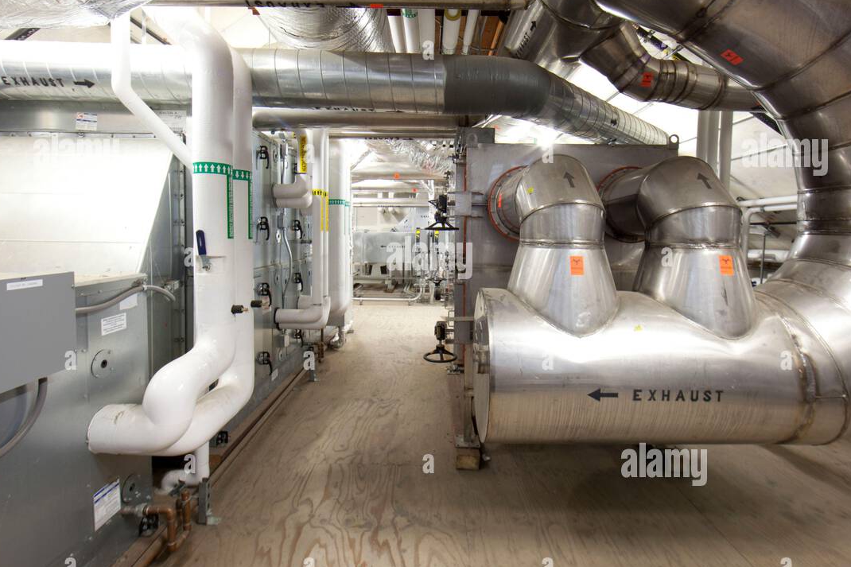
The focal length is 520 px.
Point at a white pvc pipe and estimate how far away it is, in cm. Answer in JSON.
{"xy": [208, 269], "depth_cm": 250.3}
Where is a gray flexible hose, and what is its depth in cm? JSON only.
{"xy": [122, 297], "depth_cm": 215.8}
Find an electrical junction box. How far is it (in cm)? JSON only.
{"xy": [1, 332], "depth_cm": 159.1}
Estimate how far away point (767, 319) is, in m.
2.23
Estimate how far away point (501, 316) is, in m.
2.25
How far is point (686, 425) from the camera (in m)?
2.20
